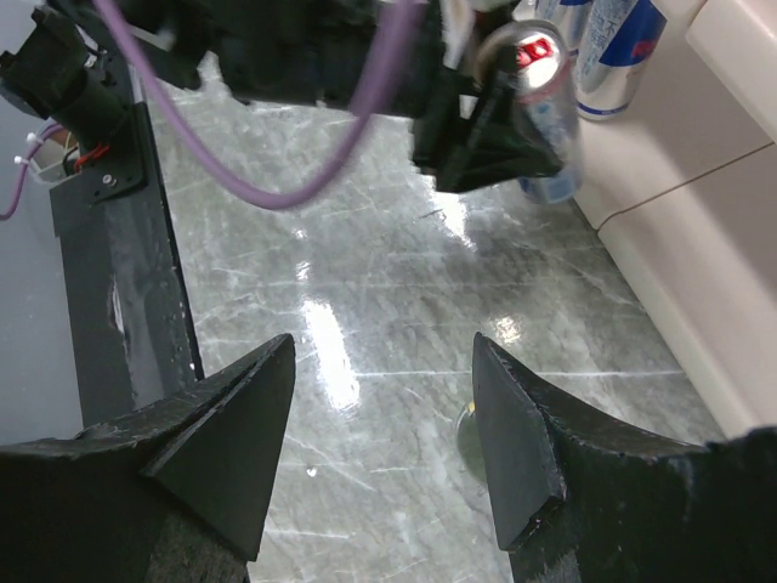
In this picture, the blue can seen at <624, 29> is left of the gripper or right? right
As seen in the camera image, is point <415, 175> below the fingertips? no
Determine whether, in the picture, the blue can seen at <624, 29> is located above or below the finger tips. above
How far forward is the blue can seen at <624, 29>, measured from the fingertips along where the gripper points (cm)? 26
